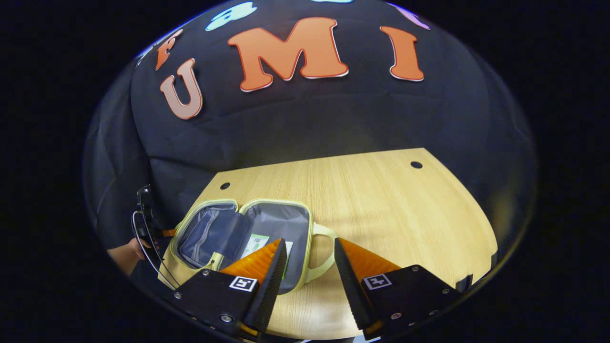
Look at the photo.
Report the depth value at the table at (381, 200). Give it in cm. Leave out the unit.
43.1
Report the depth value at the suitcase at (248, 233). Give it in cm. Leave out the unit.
37.5
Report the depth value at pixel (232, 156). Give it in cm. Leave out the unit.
66.3
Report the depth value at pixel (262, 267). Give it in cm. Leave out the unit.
9.8
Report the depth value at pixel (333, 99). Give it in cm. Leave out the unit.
47.0
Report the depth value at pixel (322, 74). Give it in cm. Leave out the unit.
38.9
